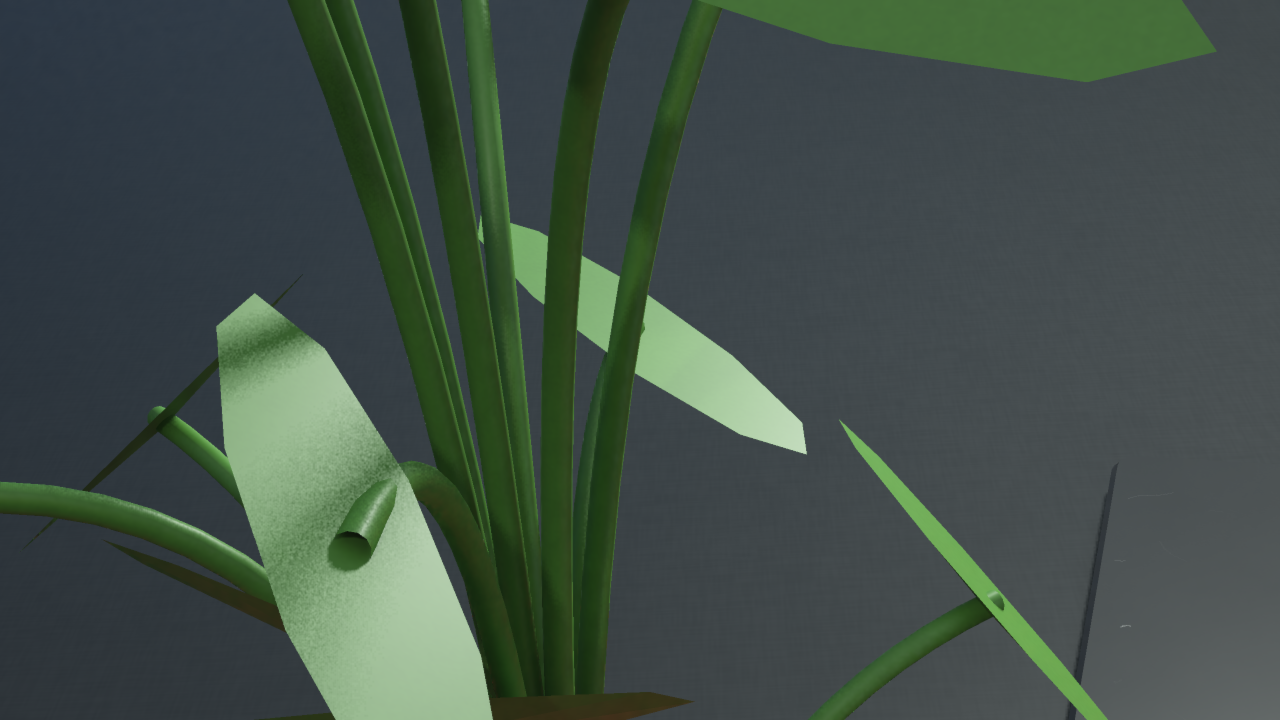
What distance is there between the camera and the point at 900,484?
39.7 centimetres

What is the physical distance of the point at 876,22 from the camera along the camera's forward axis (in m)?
0.189

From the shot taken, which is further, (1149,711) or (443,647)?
(1149,711)

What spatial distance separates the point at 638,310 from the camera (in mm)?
313

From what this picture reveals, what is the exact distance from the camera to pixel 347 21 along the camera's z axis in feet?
0.921

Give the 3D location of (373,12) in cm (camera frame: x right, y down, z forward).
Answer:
(-16.1, -20.9, 145.1)

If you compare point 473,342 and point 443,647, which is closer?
point 443,647

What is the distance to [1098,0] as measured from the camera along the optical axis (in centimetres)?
18.6

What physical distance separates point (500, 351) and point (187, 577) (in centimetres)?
7.2

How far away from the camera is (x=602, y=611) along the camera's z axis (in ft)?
1.076

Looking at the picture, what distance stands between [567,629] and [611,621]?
0.460 m

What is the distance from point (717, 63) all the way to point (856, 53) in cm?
7.6

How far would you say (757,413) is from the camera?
0.351 meters

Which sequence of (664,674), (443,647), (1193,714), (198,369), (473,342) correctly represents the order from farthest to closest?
(198,369)
(664,674)
(1193,714)
(473,342)
(443,647)

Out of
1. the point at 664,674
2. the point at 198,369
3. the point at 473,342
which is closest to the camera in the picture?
the point at 473,342

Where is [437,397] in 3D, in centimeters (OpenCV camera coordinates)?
(-2.5, 0.5, 29.7)

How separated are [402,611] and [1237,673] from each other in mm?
516

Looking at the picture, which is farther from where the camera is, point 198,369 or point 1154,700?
point 198,369

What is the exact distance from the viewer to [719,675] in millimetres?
735

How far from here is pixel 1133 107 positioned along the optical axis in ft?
3.937

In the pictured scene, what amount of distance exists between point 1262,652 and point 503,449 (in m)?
0.459

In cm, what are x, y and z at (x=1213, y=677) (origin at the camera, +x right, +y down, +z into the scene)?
(16.5, 9.2, 69.5)

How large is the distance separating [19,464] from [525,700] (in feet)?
2.263
